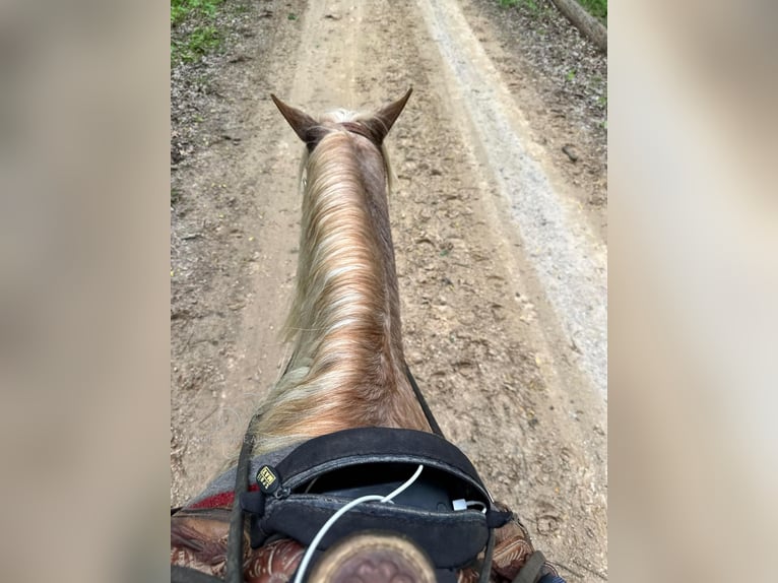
The longest visible dimension of the black saddle bag is 26.0 centimetres.
